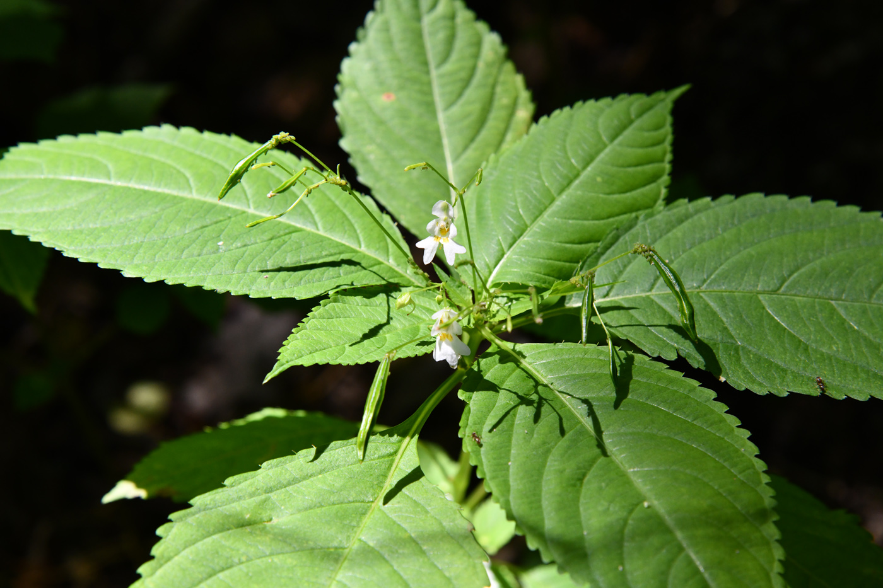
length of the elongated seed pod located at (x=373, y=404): 2 centimeters
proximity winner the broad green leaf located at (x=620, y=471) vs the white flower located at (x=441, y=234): The broad green leaf
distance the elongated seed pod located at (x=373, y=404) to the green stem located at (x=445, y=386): 2 centimeters
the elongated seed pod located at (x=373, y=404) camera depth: 12 centimeters
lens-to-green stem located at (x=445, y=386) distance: 14 centimeters
